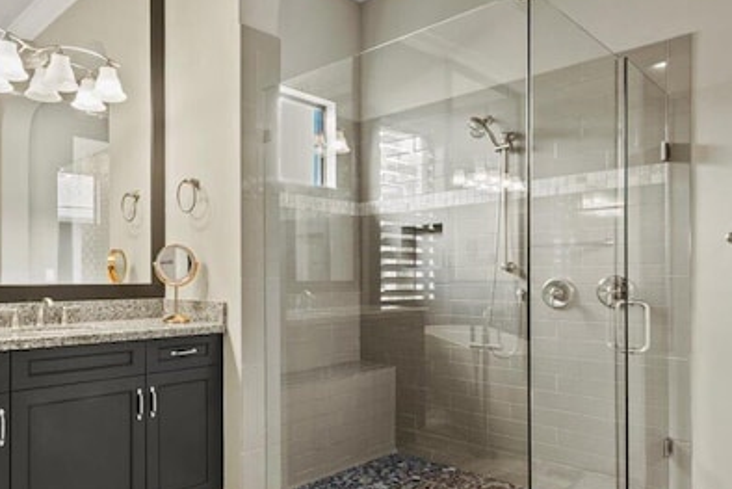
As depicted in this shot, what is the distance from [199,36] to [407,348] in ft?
6.13

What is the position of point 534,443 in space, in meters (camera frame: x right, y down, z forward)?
(0.59, 0.71, 2.11)

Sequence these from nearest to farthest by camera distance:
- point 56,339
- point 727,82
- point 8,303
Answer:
point 56,339 → point 8,303 → point 727,82

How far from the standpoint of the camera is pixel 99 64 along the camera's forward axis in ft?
9.51

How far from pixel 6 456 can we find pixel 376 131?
2175 millimetres

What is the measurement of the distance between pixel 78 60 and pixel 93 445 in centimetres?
186

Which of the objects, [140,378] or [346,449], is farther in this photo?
[346,449]

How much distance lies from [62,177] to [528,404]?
231 centimetres

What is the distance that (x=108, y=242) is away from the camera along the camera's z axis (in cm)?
287

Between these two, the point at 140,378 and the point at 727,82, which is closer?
the point at 140,378

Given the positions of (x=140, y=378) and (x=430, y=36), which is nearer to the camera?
(x=140, y=378)

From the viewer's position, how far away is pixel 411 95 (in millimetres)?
2932

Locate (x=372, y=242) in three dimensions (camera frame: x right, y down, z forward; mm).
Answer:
(22, -3, 3017)

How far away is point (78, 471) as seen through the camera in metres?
2.08

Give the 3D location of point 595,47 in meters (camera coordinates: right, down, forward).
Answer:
(0.95, -0.82, 2.65)

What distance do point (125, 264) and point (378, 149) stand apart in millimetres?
1432

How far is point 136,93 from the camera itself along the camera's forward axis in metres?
3.00

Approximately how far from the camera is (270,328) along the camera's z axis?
2736mm

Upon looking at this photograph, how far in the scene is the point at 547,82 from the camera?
232cm

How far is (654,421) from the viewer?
2831 mm

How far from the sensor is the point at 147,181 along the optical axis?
2.99 m

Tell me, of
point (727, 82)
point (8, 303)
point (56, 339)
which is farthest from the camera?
point (727, 82)

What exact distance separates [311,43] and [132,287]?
2086 mm
